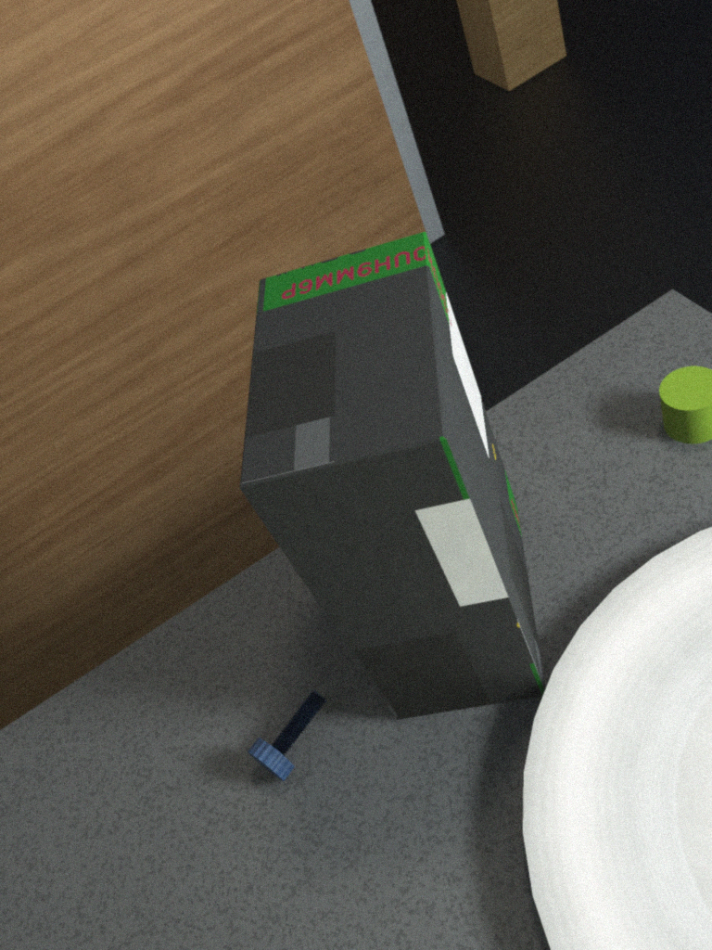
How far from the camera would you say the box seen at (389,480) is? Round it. 27 cm
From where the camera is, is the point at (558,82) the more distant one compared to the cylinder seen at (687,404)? Yes
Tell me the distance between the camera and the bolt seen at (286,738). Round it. 38 cm
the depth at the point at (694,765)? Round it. 33 cm
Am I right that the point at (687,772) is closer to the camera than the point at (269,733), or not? Yes
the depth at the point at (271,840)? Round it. 37 cm
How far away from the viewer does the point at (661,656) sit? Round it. 35 cm
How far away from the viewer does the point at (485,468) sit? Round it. 33 cm
